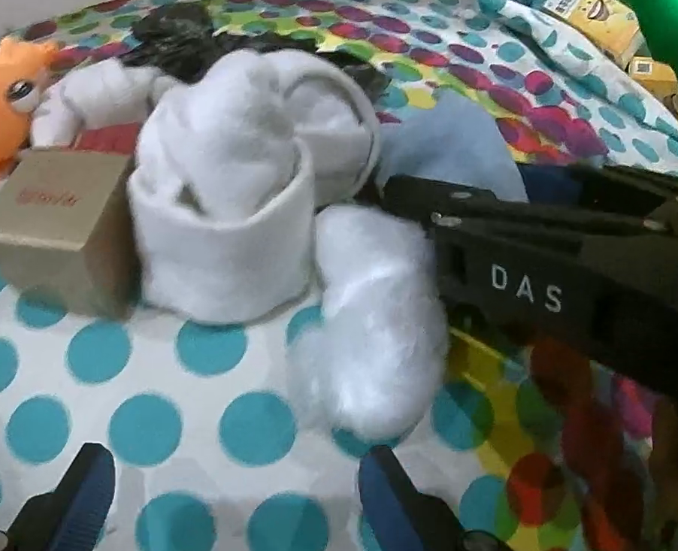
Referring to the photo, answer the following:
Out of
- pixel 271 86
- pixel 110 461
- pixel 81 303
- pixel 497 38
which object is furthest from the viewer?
pixel 497 38

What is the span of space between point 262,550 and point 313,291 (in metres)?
0.09

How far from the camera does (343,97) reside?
168 mm

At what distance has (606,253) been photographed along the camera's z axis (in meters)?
0.09

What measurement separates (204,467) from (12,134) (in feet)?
0.56

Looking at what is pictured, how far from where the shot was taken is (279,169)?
0.416 ft

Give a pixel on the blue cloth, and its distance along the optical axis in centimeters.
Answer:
(462, 146), 17.2 centimeters

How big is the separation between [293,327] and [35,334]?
97mm

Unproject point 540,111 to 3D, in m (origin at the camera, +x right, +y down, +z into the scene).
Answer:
(0.138, -0.109, 0.273)

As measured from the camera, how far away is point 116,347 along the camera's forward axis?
0.478 feet

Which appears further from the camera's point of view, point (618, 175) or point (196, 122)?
point (618, 175)

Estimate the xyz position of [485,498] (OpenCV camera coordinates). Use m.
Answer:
(0.052, 0.071, 0.136)

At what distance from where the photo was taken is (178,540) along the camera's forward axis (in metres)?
0.11

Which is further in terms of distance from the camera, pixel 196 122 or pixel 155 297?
pixel 155 297

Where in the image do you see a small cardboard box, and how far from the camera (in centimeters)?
(61,228), 11.9 centimeters

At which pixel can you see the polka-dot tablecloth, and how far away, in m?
(121, 431), 0.130 m

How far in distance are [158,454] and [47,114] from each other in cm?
15.3

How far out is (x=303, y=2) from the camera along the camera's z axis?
0.32 m

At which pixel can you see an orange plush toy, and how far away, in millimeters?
(1,108), 157 millimeters

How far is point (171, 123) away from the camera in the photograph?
0.380 feet

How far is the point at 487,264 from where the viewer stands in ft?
0.35
